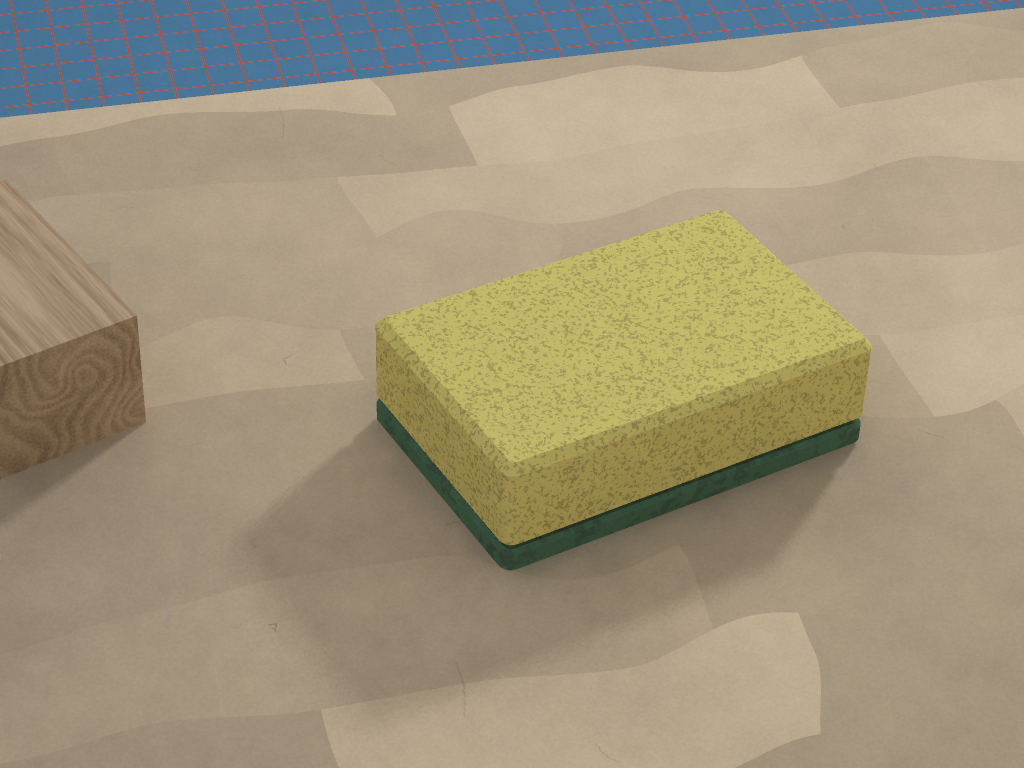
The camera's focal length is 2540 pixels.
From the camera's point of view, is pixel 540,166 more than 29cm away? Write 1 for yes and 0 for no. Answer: 1
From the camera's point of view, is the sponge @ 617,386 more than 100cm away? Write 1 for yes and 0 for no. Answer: 0
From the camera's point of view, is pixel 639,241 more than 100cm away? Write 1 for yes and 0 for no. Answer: 0
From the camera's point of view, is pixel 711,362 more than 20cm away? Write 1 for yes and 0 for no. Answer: 1
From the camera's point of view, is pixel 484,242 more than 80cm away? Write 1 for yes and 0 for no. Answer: 0
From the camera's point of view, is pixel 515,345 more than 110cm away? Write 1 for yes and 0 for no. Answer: 0
